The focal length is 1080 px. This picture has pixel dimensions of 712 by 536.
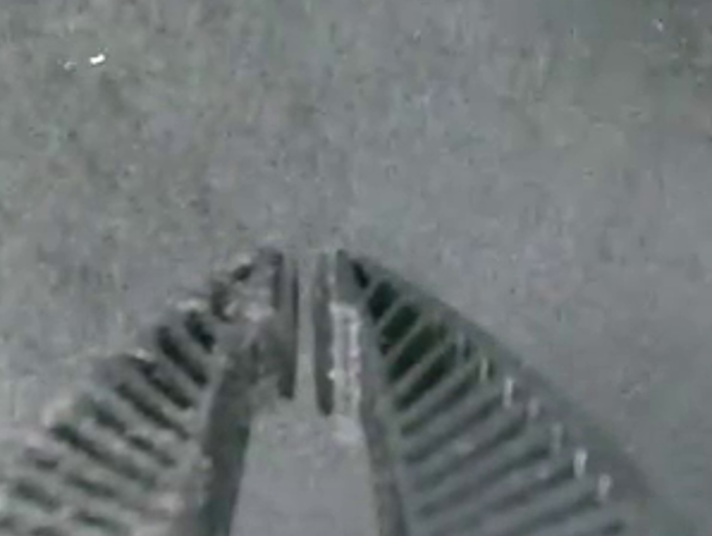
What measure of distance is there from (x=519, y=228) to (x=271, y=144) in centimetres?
4.6

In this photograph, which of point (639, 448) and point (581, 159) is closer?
point (581, 159)

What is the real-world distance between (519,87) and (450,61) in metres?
0.01

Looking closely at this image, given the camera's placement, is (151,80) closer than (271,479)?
Yes

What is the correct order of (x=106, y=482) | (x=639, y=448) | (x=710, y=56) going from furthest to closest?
(x=639, y=448) → (x=710, y=56) → (x=106, y=482)

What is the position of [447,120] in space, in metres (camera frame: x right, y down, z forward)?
(0.016, -0.025, 0.185)

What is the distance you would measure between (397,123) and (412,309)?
0.07 meters

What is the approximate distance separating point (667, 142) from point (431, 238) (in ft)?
0.14

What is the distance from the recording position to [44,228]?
19.2cm

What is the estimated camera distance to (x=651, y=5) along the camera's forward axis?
0.581 feet

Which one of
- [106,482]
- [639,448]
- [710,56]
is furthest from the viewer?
[639,448]

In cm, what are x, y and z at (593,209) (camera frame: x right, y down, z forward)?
(4.2, -1.0, 19.1)

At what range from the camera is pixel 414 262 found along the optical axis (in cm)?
19.5

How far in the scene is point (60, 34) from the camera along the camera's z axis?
0.587 ft

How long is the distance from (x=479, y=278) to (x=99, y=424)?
0.10 meters

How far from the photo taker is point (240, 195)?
7.47 inches

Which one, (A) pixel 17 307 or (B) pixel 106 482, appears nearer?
(B) pixel 106 482

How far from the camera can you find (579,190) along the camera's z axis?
18.9cm

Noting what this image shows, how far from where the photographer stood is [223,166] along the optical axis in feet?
0.62

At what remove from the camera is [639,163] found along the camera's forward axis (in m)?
0.19

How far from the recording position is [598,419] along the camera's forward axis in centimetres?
20.7

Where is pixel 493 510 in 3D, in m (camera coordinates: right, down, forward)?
(0.011, 0.020, 0.093)
